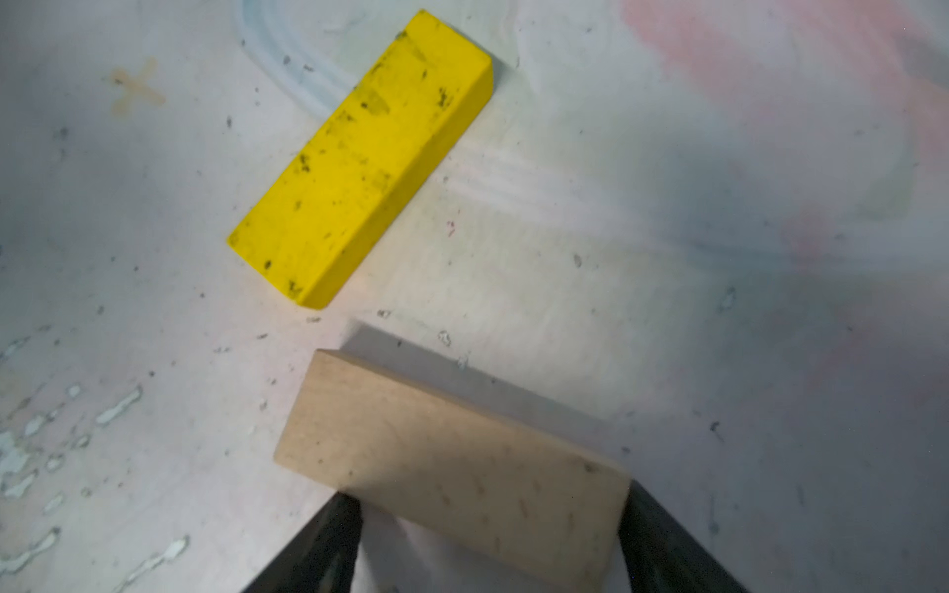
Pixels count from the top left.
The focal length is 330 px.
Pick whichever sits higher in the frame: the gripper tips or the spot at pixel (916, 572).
The gripper tips.
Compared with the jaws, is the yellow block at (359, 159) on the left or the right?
Left.
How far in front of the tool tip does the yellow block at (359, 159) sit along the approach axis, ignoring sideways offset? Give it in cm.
About 4.5 centimetres.
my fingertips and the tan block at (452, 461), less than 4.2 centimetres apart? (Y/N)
Y.
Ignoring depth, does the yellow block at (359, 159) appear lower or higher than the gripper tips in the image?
Higher.
